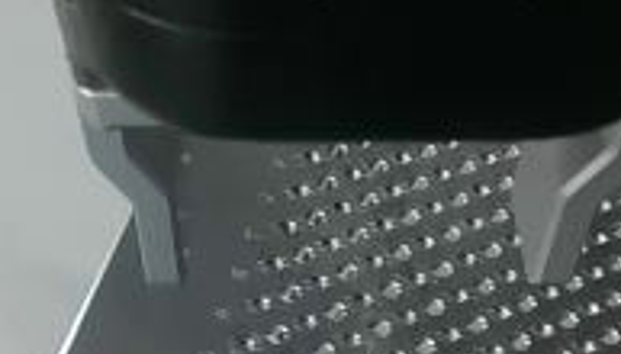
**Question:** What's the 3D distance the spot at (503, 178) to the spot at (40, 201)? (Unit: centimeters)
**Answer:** 21.3 cm

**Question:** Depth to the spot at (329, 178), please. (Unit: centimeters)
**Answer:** 43.5 cm

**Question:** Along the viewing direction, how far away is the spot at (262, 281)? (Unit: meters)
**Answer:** 0.395 m

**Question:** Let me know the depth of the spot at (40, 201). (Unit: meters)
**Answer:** 0.392 m

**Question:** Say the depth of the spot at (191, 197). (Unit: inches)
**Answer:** 16.0 in

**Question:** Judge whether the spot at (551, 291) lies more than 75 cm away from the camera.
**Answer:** nope

